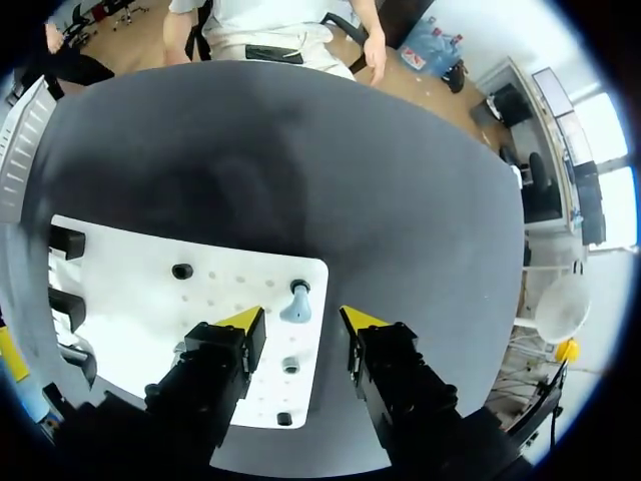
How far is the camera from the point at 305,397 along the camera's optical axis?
0.136 meters

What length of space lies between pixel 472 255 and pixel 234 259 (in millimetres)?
244

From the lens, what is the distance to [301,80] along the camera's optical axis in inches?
6.55

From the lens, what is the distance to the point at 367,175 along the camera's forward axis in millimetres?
169

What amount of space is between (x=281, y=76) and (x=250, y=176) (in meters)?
0.112

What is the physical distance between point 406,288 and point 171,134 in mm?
243

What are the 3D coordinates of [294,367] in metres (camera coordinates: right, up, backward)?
(-0.010, -0.094, -0.128)

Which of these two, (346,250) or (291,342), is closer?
(291,342)

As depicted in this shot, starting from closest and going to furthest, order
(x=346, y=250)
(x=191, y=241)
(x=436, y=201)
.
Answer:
(x=191, y=241), (x=346, y=250), (x=436, y=201)

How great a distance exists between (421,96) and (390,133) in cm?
151.1

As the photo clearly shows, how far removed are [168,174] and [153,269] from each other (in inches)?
2.90

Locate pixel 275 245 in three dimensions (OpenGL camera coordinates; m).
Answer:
(-0.024, -0.008, -0.149)

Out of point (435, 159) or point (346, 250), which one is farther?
point (435, 159)

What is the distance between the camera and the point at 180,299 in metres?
0.125

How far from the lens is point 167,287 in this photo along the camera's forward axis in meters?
0.124

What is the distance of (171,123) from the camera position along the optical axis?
0.139 metres

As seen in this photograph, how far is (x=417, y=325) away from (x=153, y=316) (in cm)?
22.5

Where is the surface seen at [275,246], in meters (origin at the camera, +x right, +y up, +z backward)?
(-0.024, -0.008, -0.149)

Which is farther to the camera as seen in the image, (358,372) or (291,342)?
(291,342)

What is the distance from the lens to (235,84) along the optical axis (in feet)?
0.503

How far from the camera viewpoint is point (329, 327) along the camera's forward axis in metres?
0.152

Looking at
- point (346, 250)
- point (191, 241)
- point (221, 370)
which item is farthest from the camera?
point (346, 250)

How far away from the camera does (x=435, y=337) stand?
0.565 feet
